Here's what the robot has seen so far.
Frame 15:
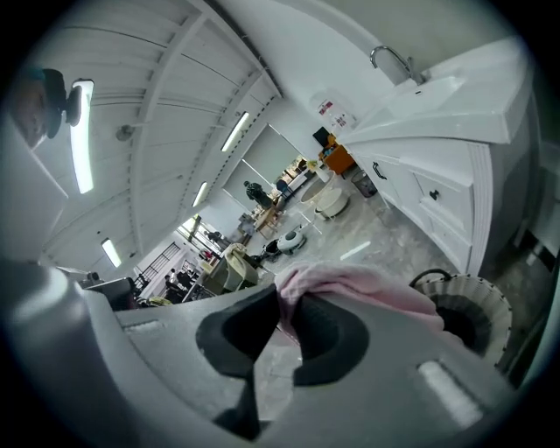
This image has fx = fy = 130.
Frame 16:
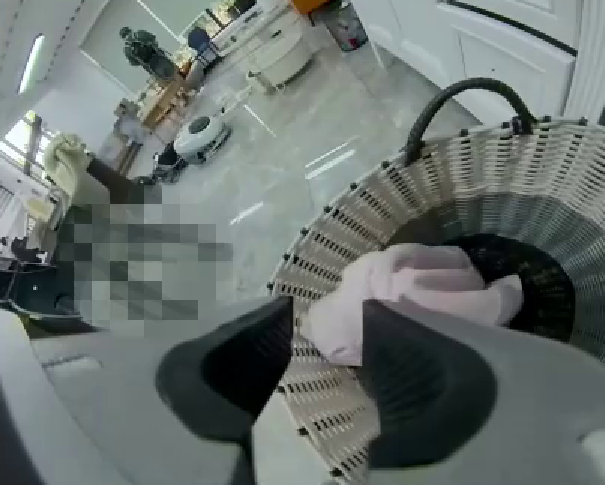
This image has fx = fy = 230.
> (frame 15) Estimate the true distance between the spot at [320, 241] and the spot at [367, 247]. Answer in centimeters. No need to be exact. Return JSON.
{"estimate_cm": 69}
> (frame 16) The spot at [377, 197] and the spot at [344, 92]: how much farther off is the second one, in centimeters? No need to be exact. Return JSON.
{"estimate_cm": 71}
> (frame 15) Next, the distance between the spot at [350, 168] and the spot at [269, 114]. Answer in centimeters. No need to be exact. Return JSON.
{"estimate_cm": 370}
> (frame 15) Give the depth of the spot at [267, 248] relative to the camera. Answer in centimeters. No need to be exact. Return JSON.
{"estimate_cm": 263}
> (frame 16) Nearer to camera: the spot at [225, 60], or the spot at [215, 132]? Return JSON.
{"estimate": "spot at [215, 132]"}
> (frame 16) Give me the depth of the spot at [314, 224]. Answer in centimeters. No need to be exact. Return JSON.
{"estimate_cm": 26}
